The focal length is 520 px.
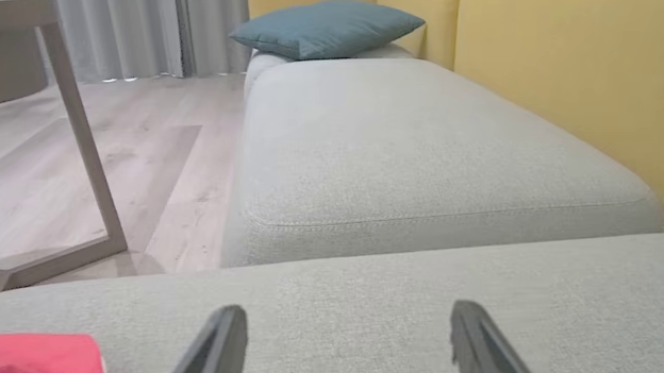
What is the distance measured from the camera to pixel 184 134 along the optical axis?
7.454ft

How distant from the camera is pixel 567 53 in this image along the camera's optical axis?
970mm

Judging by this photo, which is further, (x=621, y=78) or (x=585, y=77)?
(x=585, y=77)

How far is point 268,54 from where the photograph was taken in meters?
1.853

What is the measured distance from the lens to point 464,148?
0.728 meters

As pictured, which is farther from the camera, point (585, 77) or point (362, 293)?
point (585, 77)

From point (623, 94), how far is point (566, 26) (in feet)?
0.746

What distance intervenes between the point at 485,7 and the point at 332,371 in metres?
1.286

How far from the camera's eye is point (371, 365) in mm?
292

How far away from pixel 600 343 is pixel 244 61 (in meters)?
3.598

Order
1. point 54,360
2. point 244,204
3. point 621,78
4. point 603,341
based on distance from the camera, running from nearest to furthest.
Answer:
point 54,360
point 603,341
point 244,204
point 621,78

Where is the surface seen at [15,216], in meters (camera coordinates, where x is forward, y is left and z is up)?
(1.503, 0.907, -0.086)

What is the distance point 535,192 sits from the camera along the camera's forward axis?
638 mm

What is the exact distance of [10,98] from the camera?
91.9 centimetres

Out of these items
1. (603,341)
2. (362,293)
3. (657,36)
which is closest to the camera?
(603,341)

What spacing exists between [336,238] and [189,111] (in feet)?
7.401

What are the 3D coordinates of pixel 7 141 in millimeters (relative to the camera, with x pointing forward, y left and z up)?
(2284, 1380, 187)

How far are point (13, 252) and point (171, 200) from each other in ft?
1.460

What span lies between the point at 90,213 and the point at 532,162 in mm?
1271

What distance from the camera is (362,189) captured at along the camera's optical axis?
0.641 meters

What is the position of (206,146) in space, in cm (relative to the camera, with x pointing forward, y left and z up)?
(211.2, 49.0, 15.3)

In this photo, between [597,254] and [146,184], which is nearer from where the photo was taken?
[597,254]

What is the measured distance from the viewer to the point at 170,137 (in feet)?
7.364
